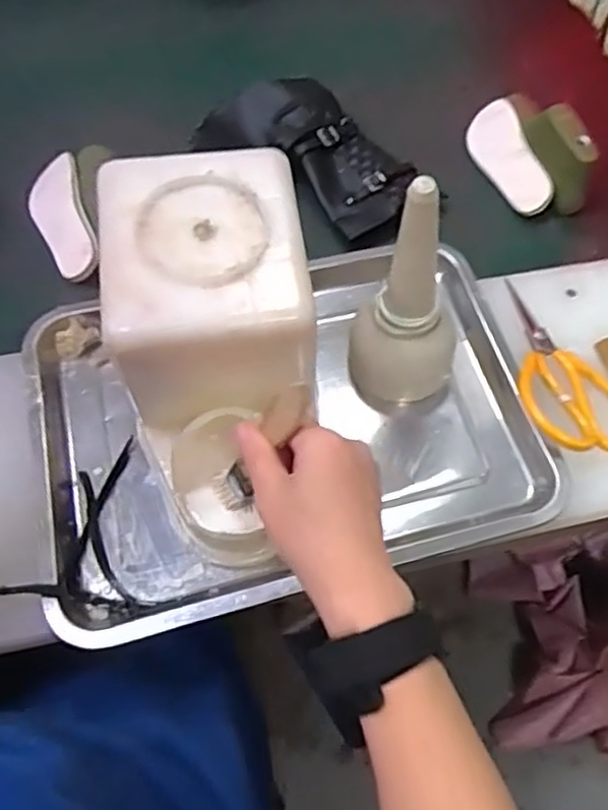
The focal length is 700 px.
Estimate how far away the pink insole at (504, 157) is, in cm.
78.3
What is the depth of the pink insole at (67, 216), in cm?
69.5
